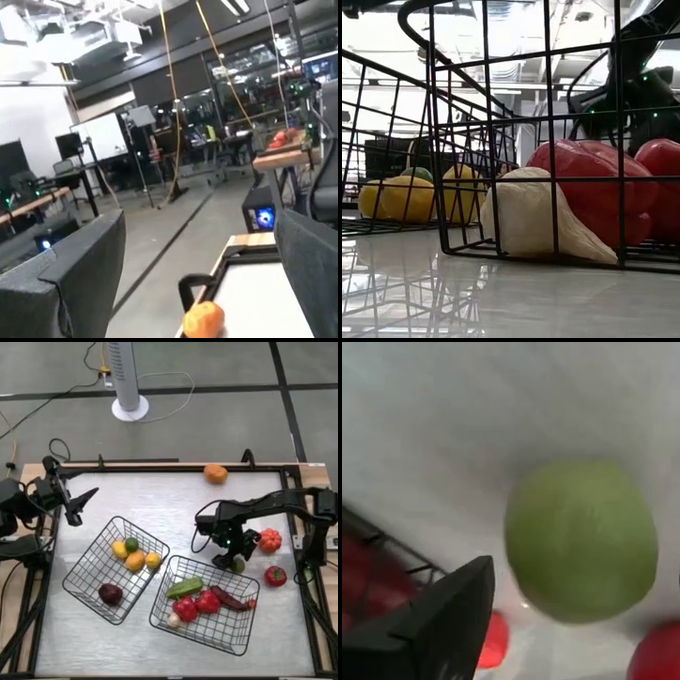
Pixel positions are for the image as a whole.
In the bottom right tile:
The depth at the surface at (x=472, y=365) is 8.4 cm.
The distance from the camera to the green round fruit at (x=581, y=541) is 8.0 cm.
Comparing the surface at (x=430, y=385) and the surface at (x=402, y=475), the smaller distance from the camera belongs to the surface at (x=430, y=385).
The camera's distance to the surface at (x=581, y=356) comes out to 7.6 cm.
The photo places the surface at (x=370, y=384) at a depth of 9.4 cm.
